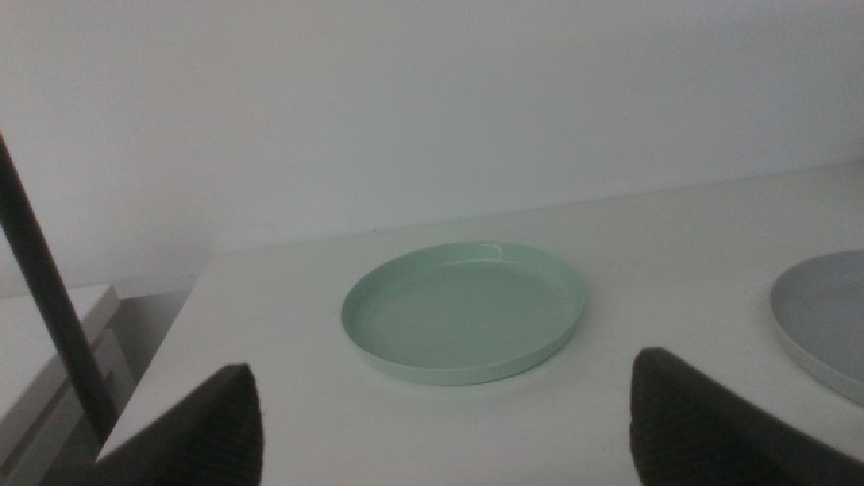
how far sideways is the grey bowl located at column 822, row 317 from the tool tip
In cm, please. right by 25.1 cm
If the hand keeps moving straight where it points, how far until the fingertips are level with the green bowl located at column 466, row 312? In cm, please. 31.3 cm
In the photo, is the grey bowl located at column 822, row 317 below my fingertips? no
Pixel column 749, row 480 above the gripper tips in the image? no
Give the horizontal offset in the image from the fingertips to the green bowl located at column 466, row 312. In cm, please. right by 2.2 cm
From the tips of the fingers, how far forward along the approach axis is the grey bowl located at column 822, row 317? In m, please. 0.250 m
